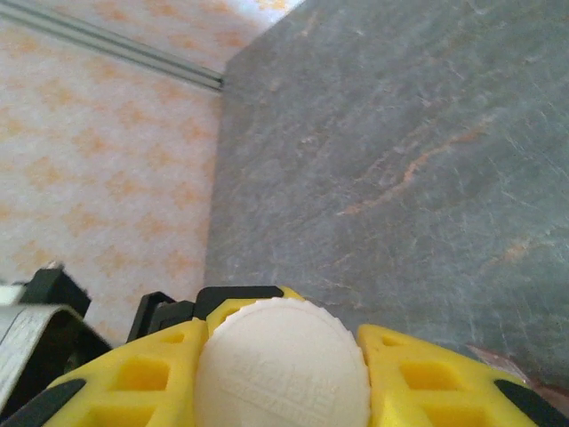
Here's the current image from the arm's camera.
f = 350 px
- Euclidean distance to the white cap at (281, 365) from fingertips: 1.7 cm.
